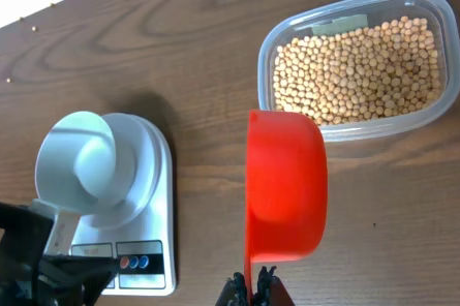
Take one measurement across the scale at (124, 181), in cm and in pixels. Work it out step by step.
Actual span: about 14.1 cm
Edge pixels: (35, 205), (173, 202)
Span in pixels = sqrt((173 - 35)^2 + (205 - 202)^2) = 138 px
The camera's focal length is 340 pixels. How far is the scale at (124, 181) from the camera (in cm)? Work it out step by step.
Distance = focal length * actual span / span in pixels = 340 * 14.1 / 138 = 34.7 cm
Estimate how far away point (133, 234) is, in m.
0.393
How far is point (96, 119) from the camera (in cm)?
36.4
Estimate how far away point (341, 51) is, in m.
0.303
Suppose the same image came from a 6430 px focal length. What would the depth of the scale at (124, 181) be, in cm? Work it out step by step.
Distance = focal length * actual span / span in pixels = 6430 * 14.1 / 138 = 657.0 cm
